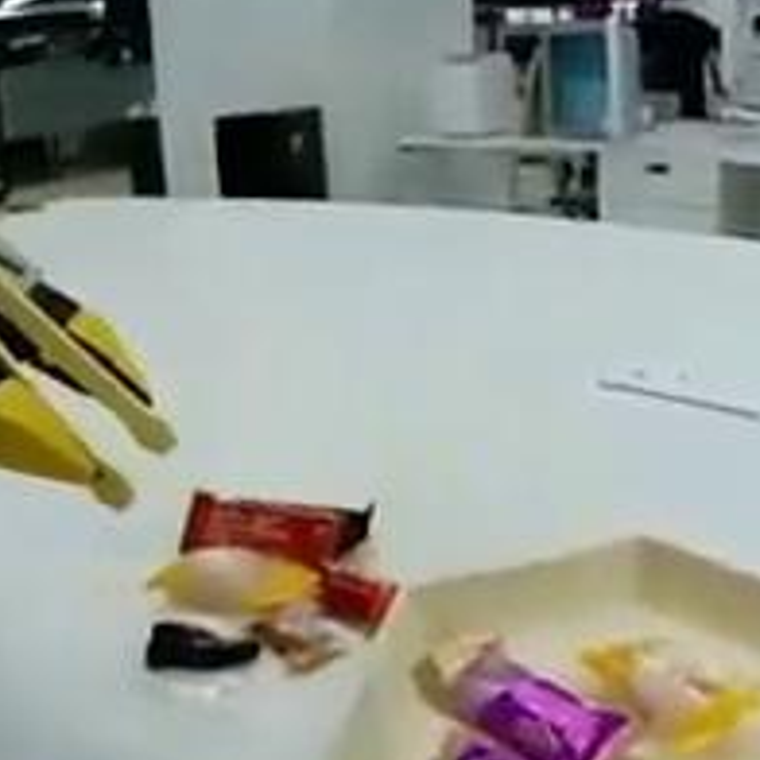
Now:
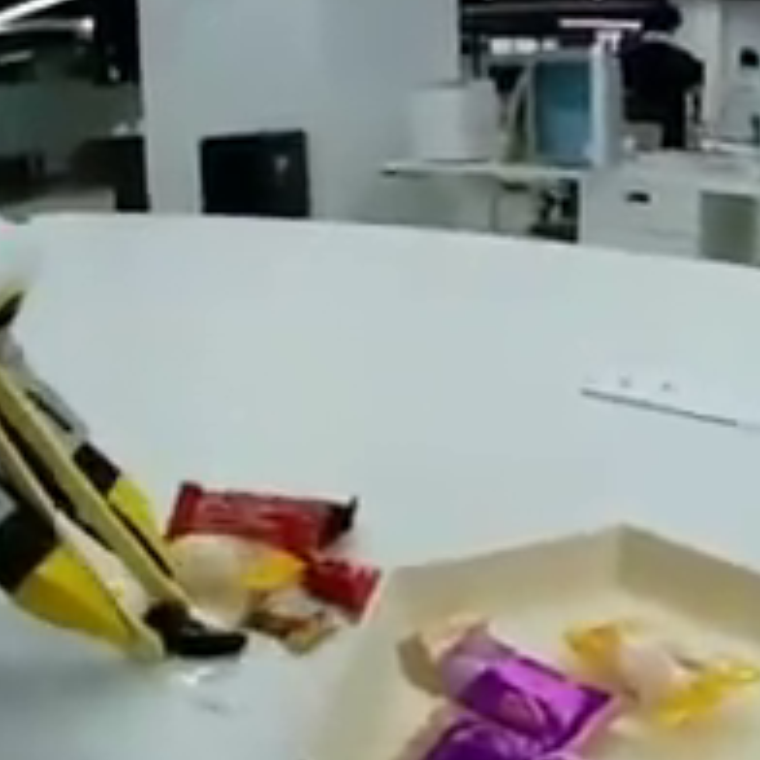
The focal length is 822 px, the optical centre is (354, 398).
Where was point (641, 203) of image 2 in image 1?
[661, 174]
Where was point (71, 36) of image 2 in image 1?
[84, 19]
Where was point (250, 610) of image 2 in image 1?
[262, 624]
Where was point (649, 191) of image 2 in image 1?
[668, 162]
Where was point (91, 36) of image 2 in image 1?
[103, 18]
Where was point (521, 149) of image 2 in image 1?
[538, 121]
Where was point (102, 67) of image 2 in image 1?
[115, 49]
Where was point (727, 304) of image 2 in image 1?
[747, 286]
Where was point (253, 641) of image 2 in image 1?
[267, 654]
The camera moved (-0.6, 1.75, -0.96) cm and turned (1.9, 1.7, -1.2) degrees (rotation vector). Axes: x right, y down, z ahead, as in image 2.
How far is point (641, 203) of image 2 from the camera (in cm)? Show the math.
Same point in image 1: (661, 174)
Lens distortion: too large to triangulate
Estimated depth ≈ 238.1 cm
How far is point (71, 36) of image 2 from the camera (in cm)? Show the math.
Same point in image 1: (84, 19)
Lens distortion: too large to triangulate
Estimated depth ≈ 531.0 cm
